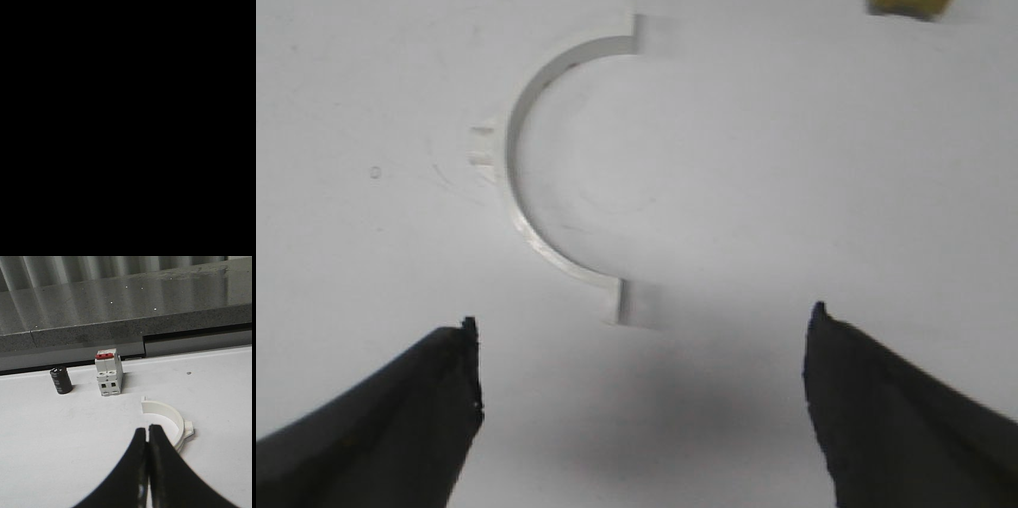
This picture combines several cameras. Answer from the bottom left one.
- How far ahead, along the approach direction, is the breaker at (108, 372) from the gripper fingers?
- 13.0 inches.
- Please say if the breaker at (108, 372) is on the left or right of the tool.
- Left, judging by the image.
